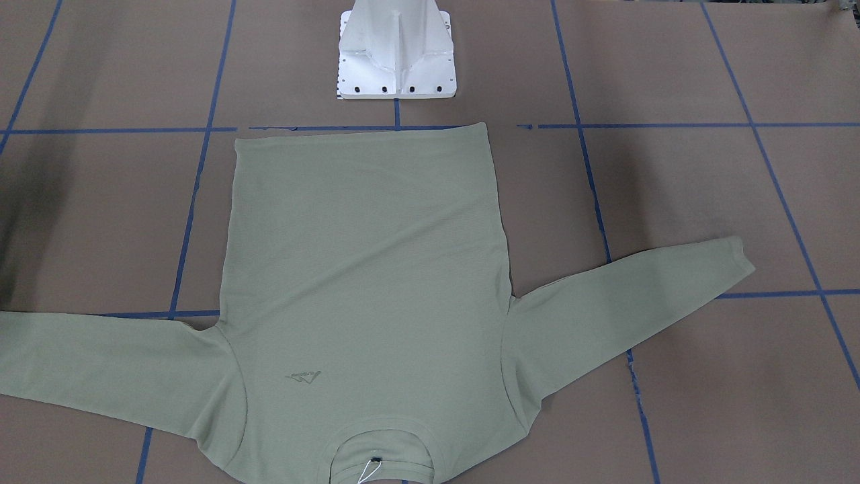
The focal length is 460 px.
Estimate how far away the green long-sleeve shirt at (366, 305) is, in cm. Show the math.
Opposite edges: (222, 305), (510, 305)
Actual size: about 50.7 cm
Size in the image = 510 - 222 = 288 px
Distance = focal length * actual size / size in the image = 460 * 50.7 / 288 = 81.0 cm
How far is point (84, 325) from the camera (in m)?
0.790
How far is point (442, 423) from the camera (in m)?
0.752
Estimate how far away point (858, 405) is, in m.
0.794
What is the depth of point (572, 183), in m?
0.962
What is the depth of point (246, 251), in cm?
85.6
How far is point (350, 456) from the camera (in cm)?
72.2
